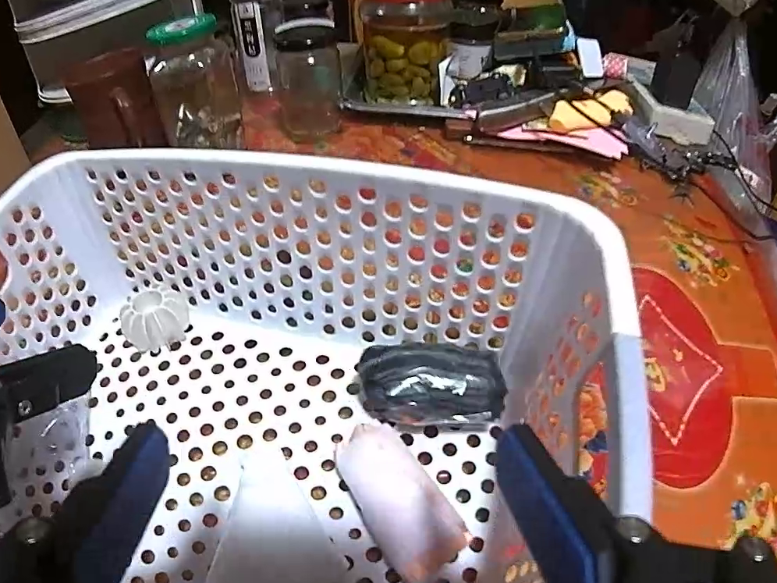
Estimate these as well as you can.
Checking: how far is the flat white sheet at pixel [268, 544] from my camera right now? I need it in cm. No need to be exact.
20 cm

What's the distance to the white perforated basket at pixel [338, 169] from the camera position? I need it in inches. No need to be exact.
8 in

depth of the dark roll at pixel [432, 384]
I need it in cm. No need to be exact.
22 cm

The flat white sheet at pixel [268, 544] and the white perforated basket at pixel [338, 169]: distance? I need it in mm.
176 mm

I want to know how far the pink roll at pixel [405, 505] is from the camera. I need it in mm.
191 mm

